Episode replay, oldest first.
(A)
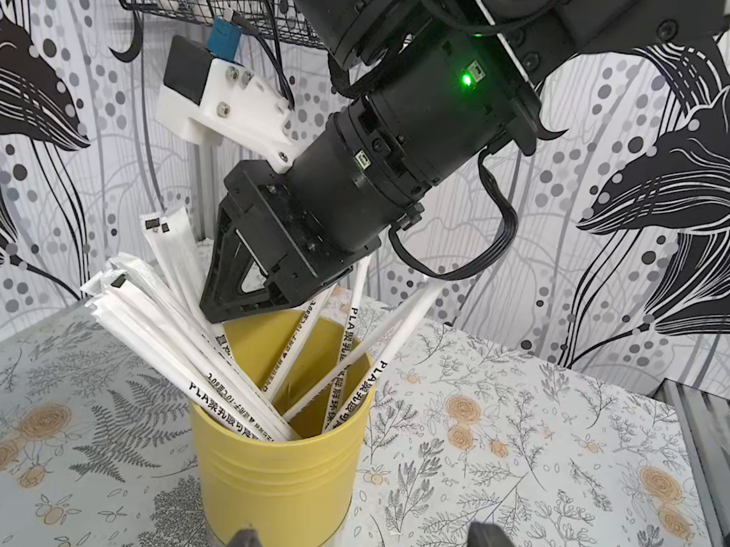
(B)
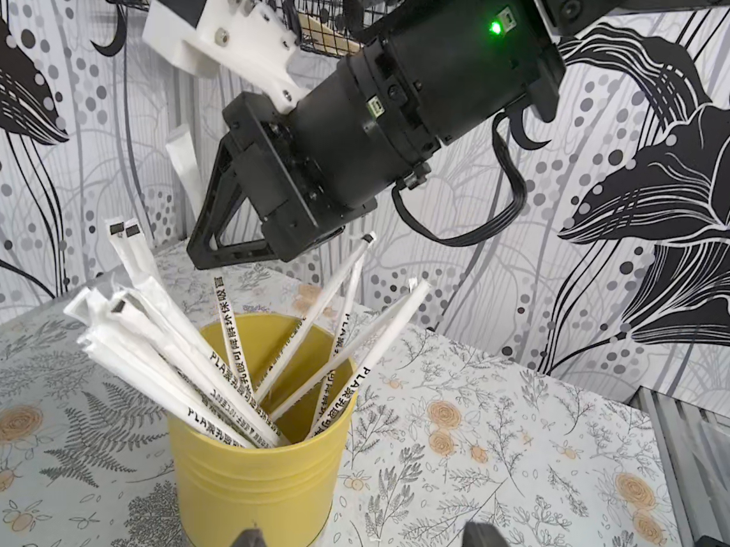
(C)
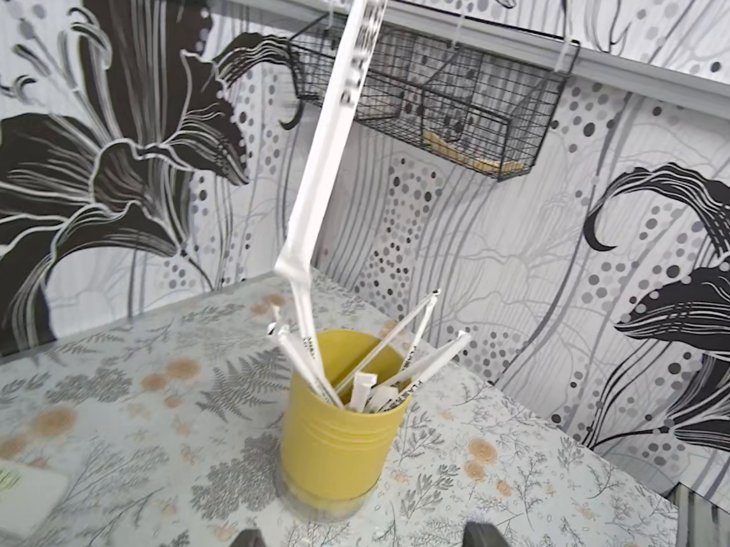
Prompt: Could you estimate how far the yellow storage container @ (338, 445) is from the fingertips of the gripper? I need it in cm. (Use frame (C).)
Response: I estimate 29.0 cm.

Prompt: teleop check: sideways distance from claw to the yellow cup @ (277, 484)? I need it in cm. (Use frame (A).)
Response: Probably 4.6 cm to the left.

